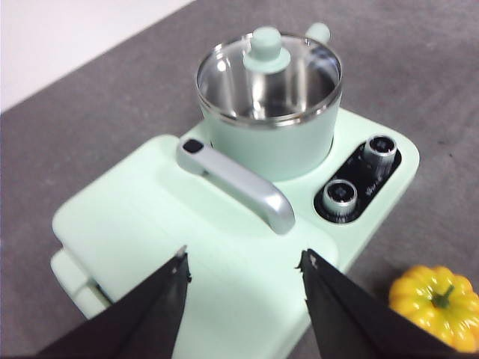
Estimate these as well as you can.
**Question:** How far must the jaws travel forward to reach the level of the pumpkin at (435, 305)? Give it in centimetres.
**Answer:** about 13.2 centimetres

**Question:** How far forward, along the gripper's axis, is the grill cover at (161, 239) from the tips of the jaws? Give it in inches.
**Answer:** about 6.8 inches

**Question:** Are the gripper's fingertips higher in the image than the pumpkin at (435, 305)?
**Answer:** yes

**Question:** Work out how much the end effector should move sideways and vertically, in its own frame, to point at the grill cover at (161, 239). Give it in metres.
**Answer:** left: 0.079 metres; down: 0.092 metres

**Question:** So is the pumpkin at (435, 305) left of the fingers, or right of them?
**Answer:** right

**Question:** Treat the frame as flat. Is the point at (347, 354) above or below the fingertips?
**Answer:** below

